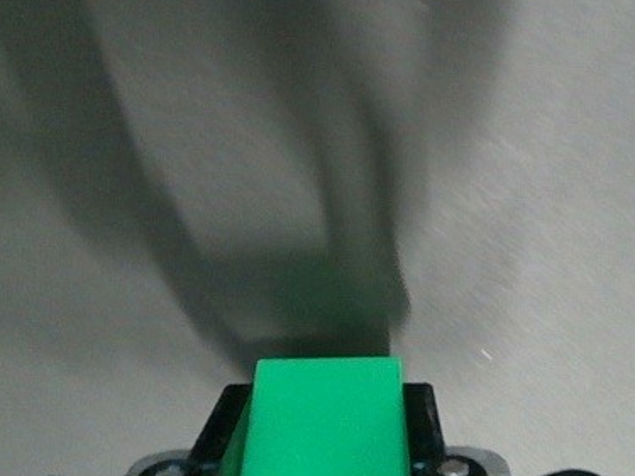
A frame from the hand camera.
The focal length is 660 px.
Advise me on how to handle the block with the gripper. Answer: Grip it firmly by its opposite sides and keep it level as you move it.
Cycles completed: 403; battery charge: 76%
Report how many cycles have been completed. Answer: 403 cycles have been completed.
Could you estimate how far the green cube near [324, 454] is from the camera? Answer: 13.6cm
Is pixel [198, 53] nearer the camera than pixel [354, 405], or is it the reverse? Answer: pixel [198, 53]
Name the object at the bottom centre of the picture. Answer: A green block
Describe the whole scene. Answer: A bright green block sits at the bottom of the view, between the black parts of a gripper. Behind it is a plain, light grey surface with dark, blurry shadows falling across it. Nothing else is clearly visible on the surface.
